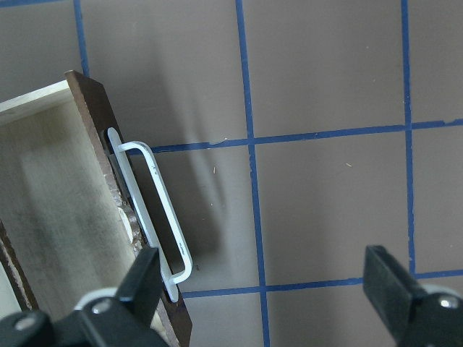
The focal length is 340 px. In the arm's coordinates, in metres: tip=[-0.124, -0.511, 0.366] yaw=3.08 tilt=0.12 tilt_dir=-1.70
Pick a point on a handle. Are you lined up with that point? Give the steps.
Handle: at (167, 205)
Going straight down, the gripper lands at: (248, 177)
Offset right in the image ≈ -0.090 m
Offset up in the image ≈ -0.014 m
Image right, in the arm's axes = (cos(yaw), sin(yaw)) = (cos(3.08), sin(3.08)) = (-0.998, 0.062)
Image up, in the arm's axes = (-sin(yaw), cos(yaw)) = (-0.062, -0.998)
Move = offset right · image right + offset up · image up = -0.090 · (-0.998, 0.062) + (-0.014) · (-0.062, -0.998) = (0.091, 0.008) m
Target = tip + move = (-0.124, -0.511) + (0.091, 0.008) = (-0.033, -0.503) m
Distance to move = √(0.091² + 0.008²) = 0.091 m
Lined up (within 0.02 m)? 0.091 ≥ 0.02, so no
